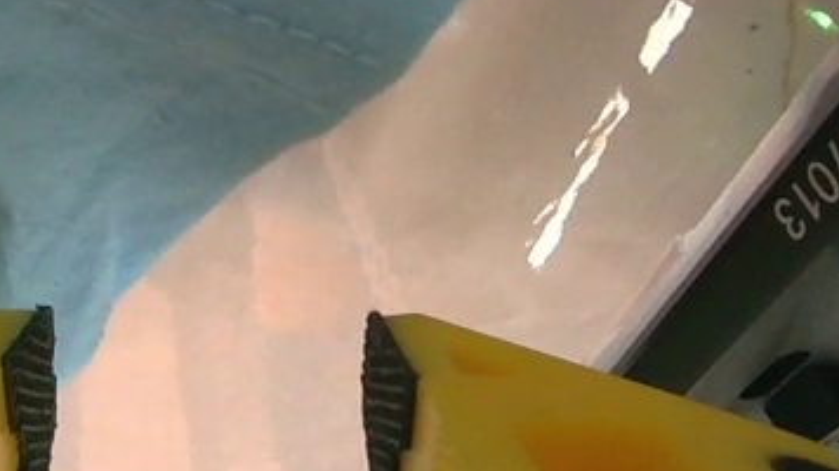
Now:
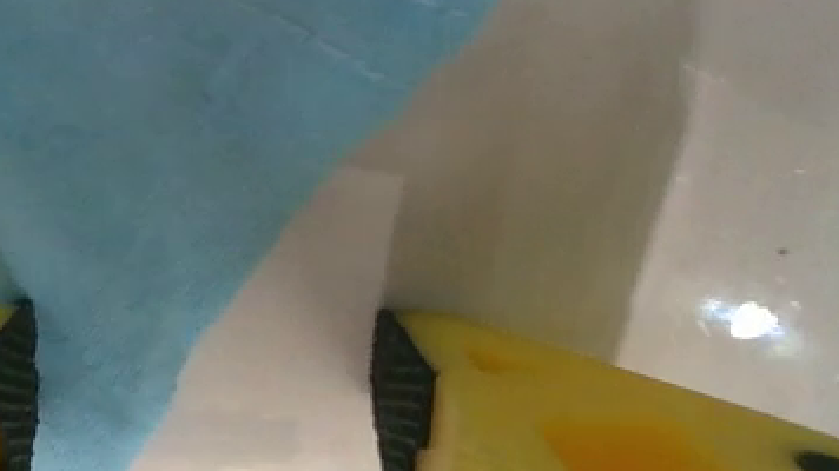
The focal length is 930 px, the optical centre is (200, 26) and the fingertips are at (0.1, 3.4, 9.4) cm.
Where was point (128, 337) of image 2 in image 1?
[68, 294]
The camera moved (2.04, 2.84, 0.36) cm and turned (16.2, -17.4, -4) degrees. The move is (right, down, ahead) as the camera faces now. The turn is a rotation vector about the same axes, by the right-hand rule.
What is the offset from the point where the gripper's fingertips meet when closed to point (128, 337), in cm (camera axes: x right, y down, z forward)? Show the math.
In image 1: (68, 294)
Lens distortion: small
Corrected for the turn = (68, 294) rotated by (-16.2, 17.4, 4) degrees = (325, 614)
Shift in y = 614 - 337 = 277 px
Pixels from centre = 614 - 26 = 588 px
Depth = (focal length * move down - pixels from centre * move ahead) / shift = (930 * 2.84 - 588 * 0.36) / 277 = (2641.2 - 211.68) / 277 = 2429.52 / 277 = 8.8 cm
Right of the camera = (x - centre x) * depth / focal length = (128 - 200) * 8.8 / 930 = -0.7 cm
Down from the camera = (y - centre y) * depth / focal length = (337 - 26) * 8.8 / 930 = 2.9 cm
Offset = (right, down, depth) - fingertips = (-0.7, 2.9, 8.8) - (0.1, 3.4, 9.4) = (-0.8, -0.5, -0.6) cm
Between the fingers? yes
